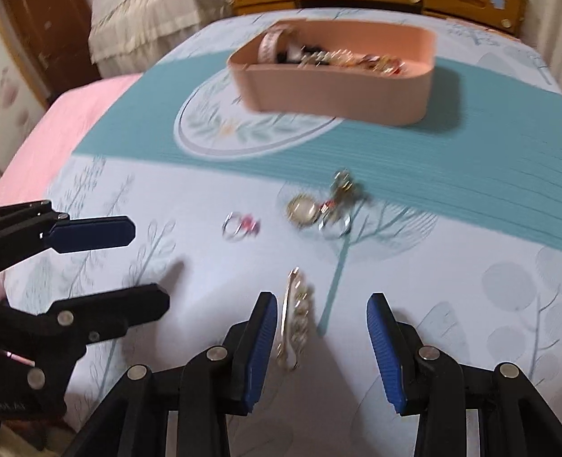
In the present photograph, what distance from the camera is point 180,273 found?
0.640 ft

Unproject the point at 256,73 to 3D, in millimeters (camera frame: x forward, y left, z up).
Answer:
(223, 27, 140)

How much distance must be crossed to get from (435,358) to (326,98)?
0.226 metres

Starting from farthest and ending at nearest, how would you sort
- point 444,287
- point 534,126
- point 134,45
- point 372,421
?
point 134,45 → point 534,126 → point 444,287 → point 372,421

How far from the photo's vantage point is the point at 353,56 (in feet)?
0.964

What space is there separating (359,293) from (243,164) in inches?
5.71

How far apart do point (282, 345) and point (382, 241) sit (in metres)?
0.090

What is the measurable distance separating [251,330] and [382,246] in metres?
0.109

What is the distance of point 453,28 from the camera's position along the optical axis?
1.042 feet

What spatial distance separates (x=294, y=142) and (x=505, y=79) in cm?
29.3

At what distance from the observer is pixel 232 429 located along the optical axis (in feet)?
0.437

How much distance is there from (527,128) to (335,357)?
0.932 feet

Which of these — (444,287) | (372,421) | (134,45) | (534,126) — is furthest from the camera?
(134,45)

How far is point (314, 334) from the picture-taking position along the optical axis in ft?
0.497

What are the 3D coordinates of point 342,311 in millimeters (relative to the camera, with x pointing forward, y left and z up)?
(154, -35, -48)

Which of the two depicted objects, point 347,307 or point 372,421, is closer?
point 372,421

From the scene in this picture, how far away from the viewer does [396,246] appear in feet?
0.542

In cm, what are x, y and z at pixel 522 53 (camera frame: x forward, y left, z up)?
(25.8, -39.2, 30.7)

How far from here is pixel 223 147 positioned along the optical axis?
0.252 m

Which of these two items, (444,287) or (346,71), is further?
(346,71)

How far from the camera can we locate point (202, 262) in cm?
19.5

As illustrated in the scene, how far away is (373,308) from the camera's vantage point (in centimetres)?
10.6
